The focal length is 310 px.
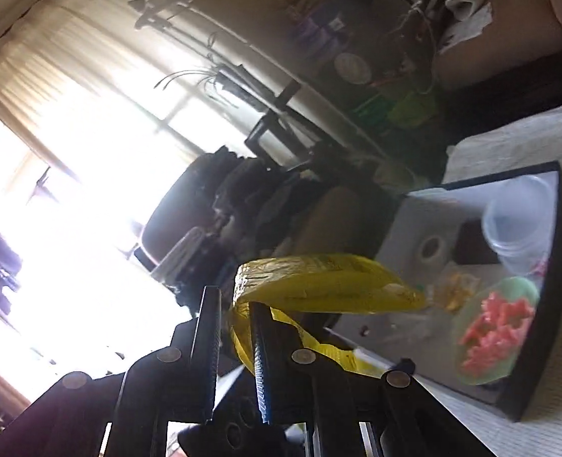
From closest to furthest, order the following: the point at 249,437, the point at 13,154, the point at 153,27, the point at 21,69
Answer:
1. the point at 249,437
2. the point at 153,27
3. the point at 21,69
4. the point at 13,154

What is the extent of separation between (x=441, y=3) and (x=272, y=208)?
4.204 ft

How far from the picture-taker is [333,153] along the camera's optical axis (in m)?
1.078

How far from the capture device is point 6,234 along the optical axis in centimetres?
215.6

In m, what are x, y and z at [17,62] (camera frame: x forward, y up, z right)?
(1.158, 1.012, -1.565)

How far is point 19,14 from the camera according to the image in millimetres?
1069

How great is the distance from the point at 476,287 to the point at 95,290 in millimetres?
3011

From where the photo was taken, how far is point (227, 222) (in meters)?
1.308

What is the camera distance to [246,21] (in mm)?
1634

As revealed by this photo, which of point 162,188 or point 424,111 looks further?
point 162,188

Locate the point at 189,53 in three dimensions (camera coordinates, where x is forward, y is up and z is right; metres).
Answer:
(1.442, 0.956, -0.475)

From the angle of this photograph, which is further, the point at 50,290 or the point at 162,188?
the point at 50,290

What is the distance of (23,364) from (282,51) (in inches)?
136.51

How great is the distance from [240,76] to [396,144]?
2.863ft

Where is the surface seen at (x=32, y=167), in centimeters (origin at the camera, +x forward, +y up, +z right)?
(241.9, 62.3, -256.1)

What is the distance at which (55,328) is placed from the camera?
2367 millimetres

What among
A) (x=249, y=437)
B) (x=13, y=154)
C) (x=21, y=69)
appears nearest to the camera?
(x=249, y=437)

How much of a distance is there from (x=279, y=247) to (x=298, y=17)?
1.509 meters

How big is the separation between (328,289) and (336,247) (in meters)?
0.939

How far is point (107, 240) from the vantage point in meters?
2.549

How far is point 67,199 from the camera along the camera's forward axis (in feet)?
8.290

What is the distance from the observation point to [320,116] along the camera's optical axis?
1.676 metres

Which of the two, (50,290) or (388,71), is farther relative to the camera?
(50,290)
